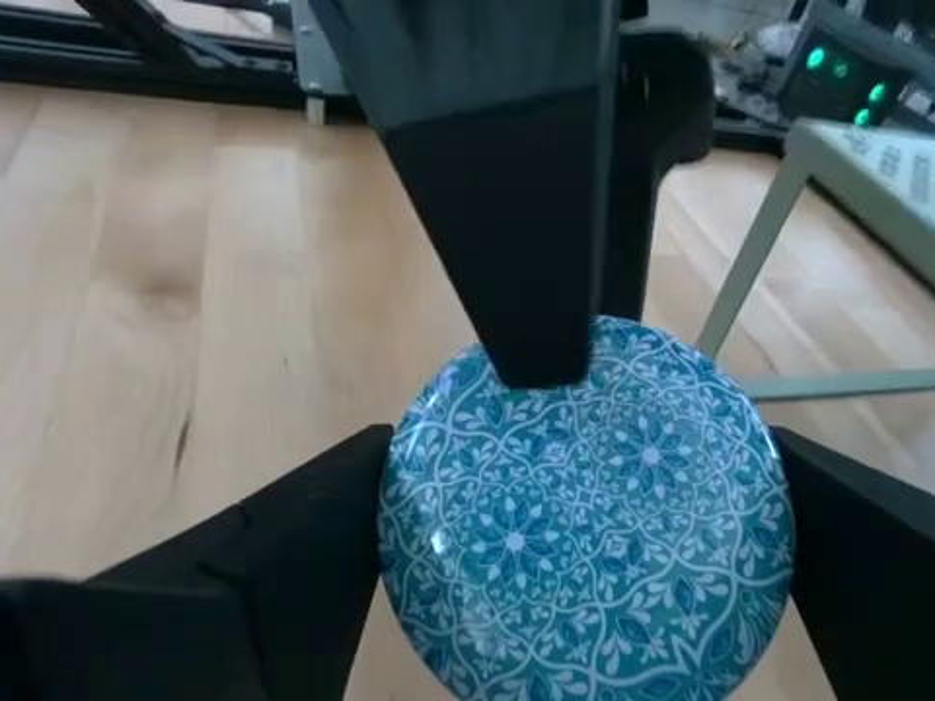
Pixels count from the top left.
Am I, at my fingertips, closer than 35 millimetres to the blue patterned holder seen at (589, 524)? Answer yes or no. Yes
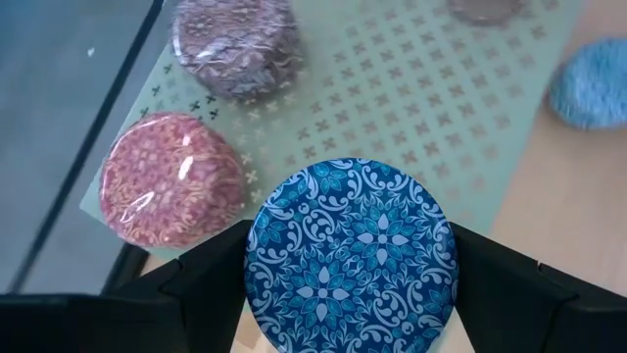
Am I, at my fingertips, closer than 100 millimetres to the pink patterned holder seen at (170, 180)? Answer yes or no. Yes
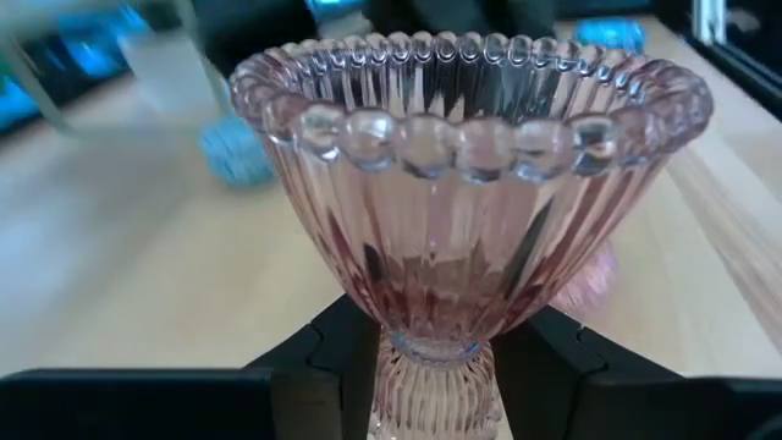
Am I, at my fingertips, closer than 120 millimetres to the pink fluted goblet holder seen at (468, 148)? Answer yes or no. Yes
